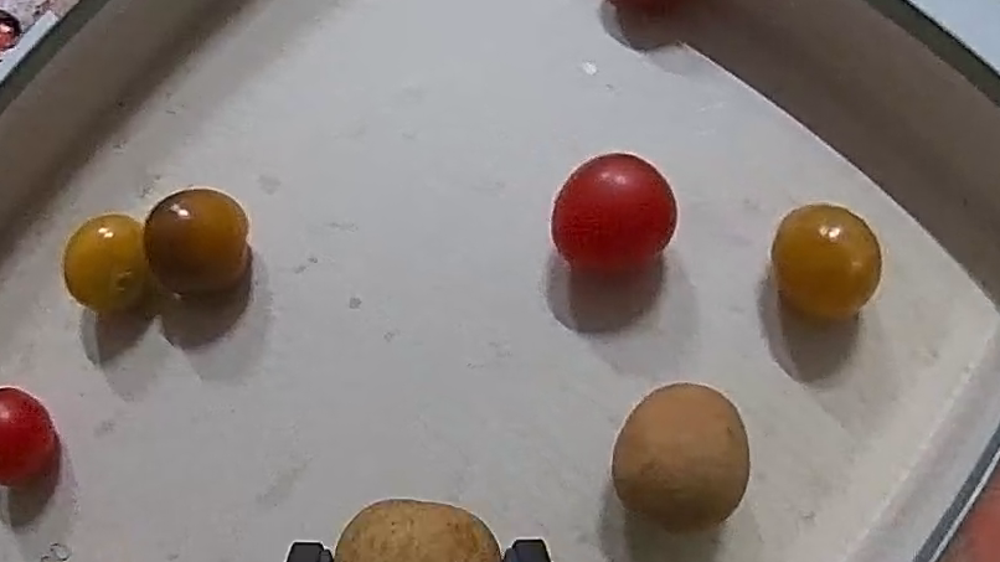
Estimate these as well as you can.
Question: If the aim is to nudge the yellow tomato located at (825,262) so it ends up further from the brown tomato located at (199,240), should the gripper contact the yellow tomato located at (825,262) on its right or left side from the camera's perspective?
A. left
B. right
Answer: A.

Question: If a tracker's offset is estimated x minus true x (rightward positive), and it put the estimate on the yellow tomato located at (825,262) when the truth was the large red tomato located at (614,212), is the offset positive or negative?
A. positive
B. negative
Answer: A.

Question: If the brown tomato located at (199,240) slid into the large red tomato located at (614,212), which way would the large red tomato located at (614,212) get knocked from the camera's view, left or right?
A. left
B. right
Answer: B.

